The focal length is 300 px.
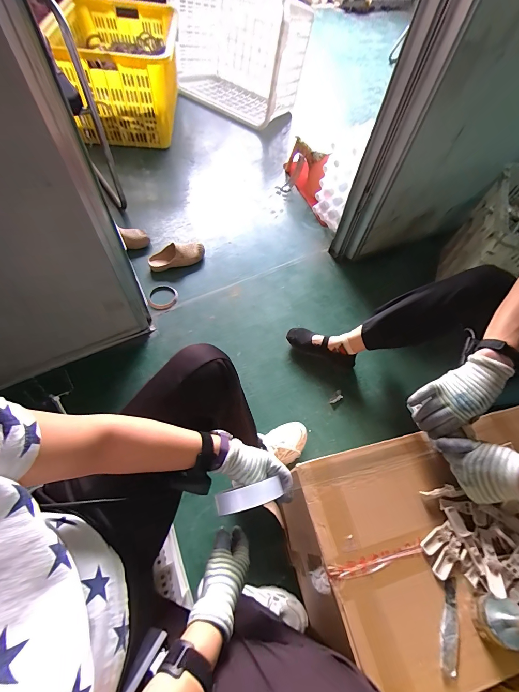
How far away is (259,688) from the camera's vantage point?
380 millimetres

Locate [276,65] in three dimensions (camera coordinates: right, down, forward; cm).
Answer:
(8.5, -138.2, 148.3)

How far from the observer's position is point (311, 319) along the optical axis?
1.188 m

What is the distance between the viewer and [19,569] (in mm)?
247

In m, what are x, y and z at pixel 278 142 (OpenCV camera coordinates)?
(0.122, -1.318, 1.950)

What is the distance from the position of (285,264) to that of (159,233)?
2.070ft

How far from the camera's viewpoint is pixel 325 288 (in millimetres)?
1249

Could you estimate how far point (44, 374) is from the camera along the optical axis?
1.006 meters

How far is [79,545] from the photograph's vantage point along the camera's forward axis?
392mm

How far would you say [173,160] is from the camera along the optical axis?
5.611ft

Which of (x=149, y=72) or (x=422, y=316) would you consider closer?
(x=422, y=316)

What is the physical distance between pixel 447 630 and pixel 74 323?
3.744 feet

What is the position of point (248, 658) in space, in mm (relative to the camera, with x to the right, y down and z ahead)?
(-15, 426, 411)

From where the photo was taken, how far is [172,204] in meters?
1.560

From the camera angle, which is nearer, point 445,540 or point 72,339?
point 445,540

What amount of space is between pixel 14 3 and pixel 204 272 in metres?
0.870

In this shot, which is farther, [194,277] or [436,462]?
[194,277]

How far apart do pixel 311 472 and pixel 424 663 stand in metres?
0.297

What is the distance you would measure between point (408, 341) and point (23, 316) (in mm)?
1171

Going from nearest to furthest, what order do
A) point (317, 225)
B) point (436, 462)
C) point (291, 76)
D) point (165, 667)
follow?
point (165, 667)
point (436, 462)
point (317, 225)
point (291, 76)

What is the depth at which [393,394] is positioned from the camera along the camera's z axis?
100.9 centimetres

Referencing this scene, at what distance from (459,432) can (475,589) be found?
24.9 cm

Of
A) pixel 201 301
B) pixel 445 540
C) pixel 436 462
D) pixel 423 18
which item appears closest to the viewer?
pixel 445 540
